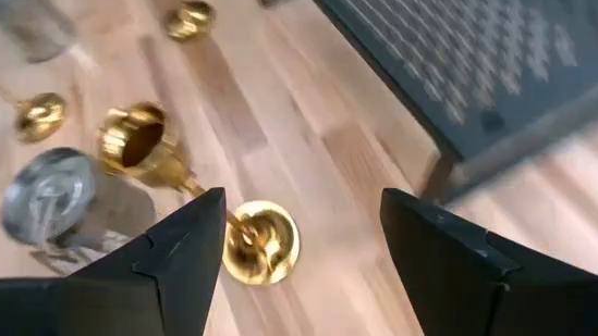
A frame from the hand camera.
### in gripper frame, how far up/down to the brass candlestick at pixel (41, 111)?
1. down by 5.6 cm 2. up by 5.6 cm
1

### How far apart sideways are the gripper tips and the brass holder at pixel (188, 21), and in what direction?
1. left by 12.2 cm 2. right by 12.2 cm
1

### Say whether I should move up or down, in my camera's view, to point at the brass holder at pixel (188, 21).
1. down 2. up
2

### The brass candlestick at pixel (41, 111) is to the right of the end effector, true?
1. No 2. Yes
1

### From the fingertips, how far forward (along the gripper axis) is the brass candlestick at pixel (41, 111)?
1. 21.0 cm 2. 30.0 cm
2

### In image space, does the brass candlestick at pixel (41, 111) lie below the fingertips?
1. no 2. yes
1

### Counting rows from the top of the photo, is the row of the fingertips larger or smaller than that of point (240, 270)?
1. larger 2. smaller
2

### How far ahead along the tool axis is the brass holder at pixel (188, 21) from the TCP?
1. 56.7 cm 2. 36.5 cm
2

